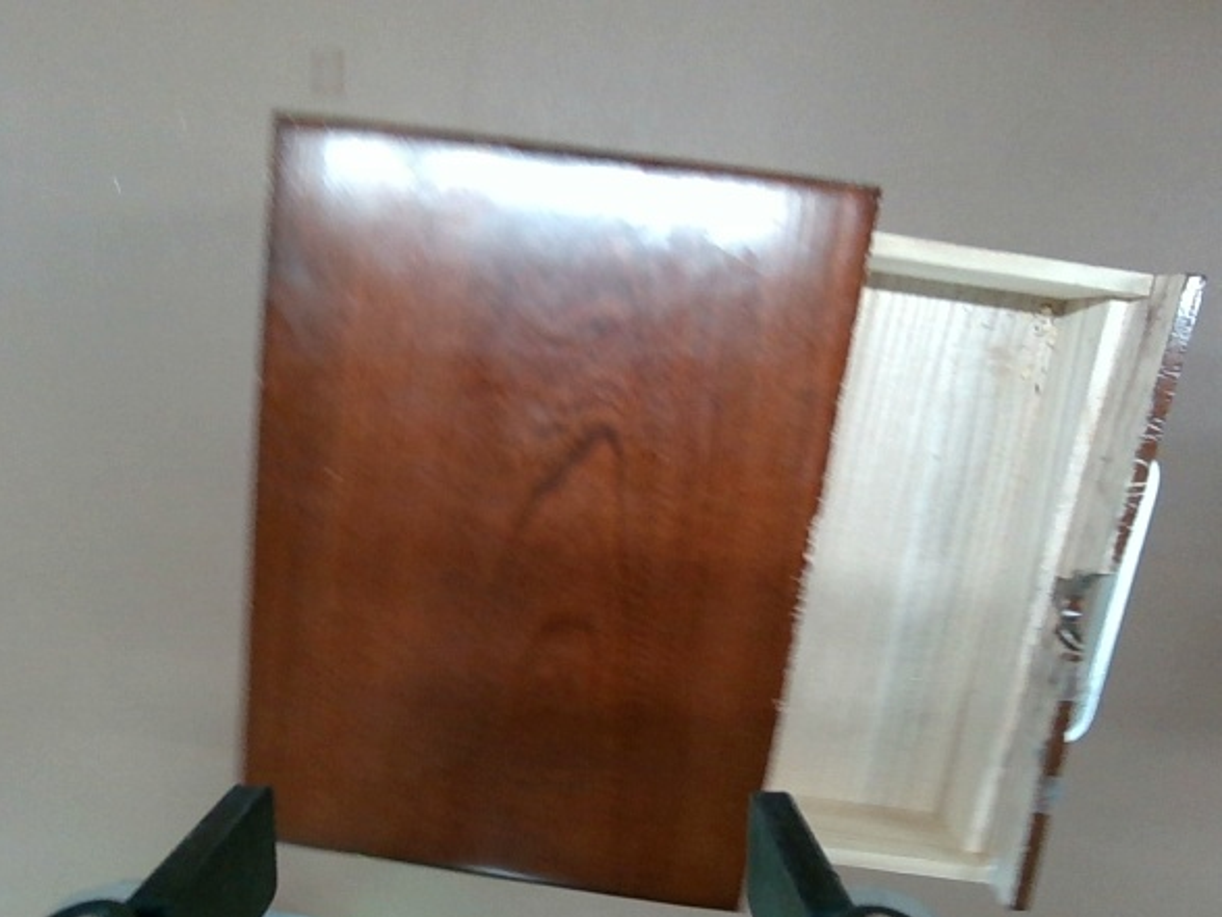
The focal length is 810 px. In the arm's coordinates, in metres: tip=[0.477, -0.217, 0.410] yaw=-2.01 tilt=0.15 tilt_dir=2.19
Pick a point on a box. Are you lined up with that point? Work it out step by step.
Box: at (537, 500)
Spot straight below the gripper: (572, 550)
Offset right in the image: about -0.015 m
Offset up in the image: about 0.023 m
Image right, in the arm's axes = (cos(yaw), sin(yaw)) = (cos(-2.01), sin(-2.01)) = (-0.425, -0.905)
Image up, in the arm's axes = (-sin(yaw), cos(yaw)) = (0.905, -0.425)
Move = offset right * image right + offset up * image up = -0.015 * (-0.425, -0.905) + 0.023 * (0.905, -0.425) = (0.027, 0.004) m
Goal = tip + move = (0.477, -0.217) + (0.027, 0.004) = (0.504, -0.213) m
Distance to move = sqrt(0.027^2 + 0.004^2) = 0.027 m
Lined up (within 0.02 m)? 0.027 >= 0.02, so no
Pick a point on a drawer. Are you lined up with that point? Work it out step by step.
Drawer: at (934, 583)
Spot straight below the gripper: (572, 550)
Offset right in the image: about 0.197 m
Offset up in the image: about -0.046 m
Image right, in the arm's axes = (cos(yaw), sin(yaw)) = (cos(-2.01), sin(-2.01)) = (-0.425, -0.905)
Image up, in the arm's axes = (-sin(yaw), cos(yaw)) = (0.905, -0.425)
Move = offset right * image right + offset up * image up = 0.197 * (-0.425, -0.905) + (-0.046) * (0.905, -0.425) = (-0.125, -0.159) m
Goal = tip + move = (0.477, -0.217) + (-0.125, -0.159) = (0.352, -0.376) m
Distance to move = sqrt((-0.125)^2 + (-0.159)^2) = 0.202 m
Lined up (within 0.02 m)? 0.202 >= 0.02, so no
